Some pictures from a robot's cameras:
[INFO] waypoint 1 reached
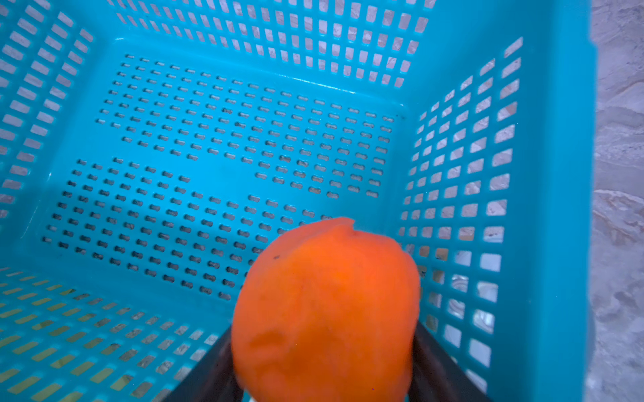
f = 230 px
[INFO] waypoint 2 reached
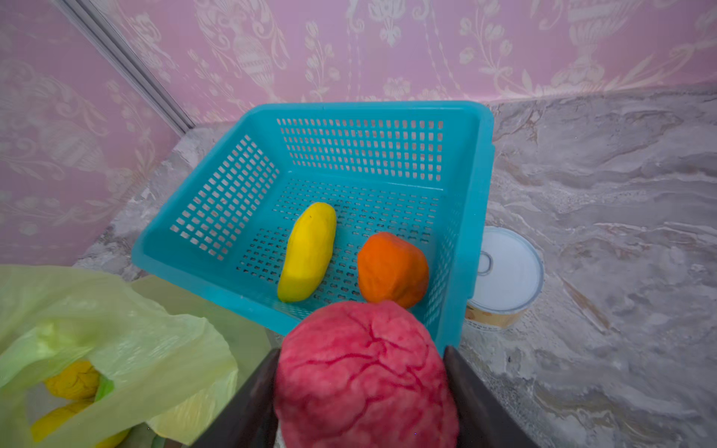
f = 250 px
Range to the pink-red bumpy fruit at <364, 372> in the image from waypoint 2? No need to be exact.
Seen from the camera, the pink-red bumpy fruit at <364, 372> in the image from waypoint 2 lies at a depth of 7 cm.
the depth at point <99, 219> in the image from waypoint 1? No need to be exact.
The distance between the camera and point <99, 219> in the image from waypoint 1 comes out to 18 cm.
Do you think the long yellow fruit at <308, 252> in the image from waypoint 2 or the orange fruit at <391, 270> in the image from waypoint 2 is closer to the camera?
Comparing how far the long yellow fruit at <308, 252> in the image from waypoint 2 and the orange fruit at <391, 270> in the image from waypoint 2 are from the camera, the nearer is the orange fruit.
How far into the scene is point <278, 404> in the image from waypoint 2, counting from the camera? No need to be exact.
Seen from the camera, point <278, 404> in the image from waypoint 2 lies at a depth of 7 cm.
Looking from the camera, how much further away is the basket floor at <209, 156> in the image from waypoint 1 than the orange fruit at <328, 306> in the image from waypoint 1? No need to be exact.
The front-to-back separation from the orange fruit at <328, 306> in the image from waypoint 1 back to the basket floor at <209, 156> in the image from waypoint 1 is 12 cm.
